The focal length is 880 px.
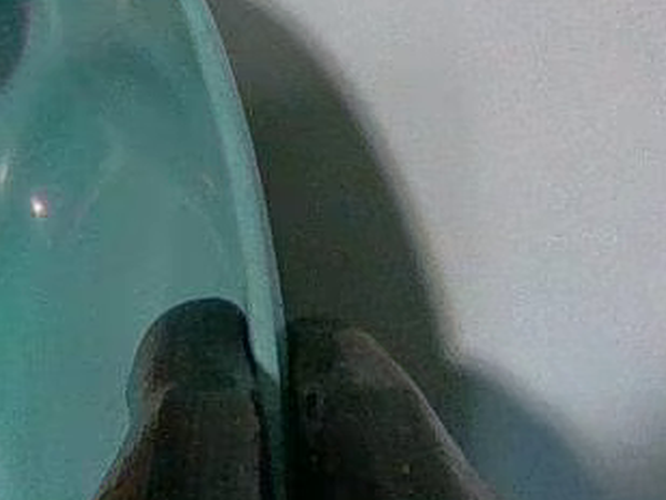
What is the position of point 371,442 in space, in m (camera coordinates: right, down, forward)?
(0.003, 0.015, 0.069)

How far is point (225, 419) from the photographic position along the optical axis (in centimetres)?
7.0

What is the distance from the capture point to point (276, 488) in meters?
0.074

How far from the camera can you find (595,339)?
0.103 metres

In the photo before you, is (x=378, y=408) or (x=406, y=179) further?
(x=406, y=179)

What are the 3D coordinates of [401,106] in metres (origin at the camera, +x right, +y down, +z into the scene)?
(0.010, -0.021, 0.131)

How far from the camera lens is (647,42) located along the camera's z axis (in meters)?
0.103

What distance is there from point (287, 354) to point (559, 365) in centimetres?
3.8

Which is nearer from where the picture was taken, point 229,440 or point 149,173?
point 229,440

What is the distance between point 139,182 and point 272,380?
0.103 m

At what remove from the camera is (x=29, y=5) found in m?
0.174

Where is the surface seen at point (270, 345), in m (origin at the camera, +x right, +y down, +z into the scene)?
(-0.006, 0.009, 0.081)

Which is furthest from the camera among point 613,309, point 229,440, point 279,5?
point 279,5

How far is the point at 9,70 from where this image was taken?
0.629 ft

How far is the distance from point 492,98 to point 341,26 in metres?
0.036

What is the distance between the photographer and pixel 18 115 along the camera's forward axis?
0.200 metres

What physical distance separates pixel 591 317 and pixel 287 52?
77 mm

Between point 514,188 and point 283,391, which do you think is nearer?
point 283,391

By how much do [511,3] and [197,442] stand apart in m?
0.076

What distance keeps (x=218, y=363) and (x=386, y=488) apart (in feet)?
0.065

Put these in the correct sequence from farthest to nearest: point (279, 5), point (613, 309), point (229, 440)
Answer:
point (279, 5) → point (613, 309) → point (229, 440)

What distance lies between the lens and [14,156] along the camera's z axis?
208 millimetres

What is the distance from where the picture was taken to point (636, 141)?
0.102 metres
